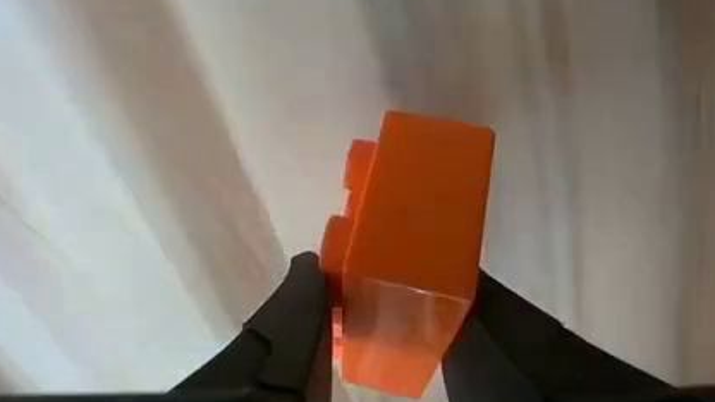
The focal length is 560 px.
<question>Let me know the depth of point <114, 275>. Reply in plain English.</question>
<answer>Along the camera's viewing axis, point <114, 275> is 20.0 centimetres out.</answer>
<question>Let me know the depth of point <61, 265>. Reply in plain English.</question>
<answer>Along the camera's viewing axis, point <61, 265> is 20.4 centimetres out.</answer>
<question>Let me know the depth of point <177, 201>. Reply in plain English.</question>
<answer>Along the camera's viewing axis, point <177, 201> is 16.9 centimetres out.</answer>
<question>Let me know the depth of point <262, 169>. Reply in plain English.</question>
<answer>Along the camera's viewing axis, point <262, 169> is 15.3 centimetres out.</answer>
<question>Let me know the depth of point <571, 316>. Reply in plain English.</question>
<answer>Along the camera's viewing axis, point <571, 316> is 16.2 centimetres out.</answer>
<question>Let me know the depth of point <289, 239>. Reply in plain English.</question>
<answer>Along the camera's viewing axis, point <289, 239> is 16.8 centimetres out.</answer>
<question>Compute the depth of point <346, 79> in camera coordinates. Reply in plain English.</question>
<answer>Judging by eye, point <346, 79> is 13.0 centimetres from the camera.</answer>
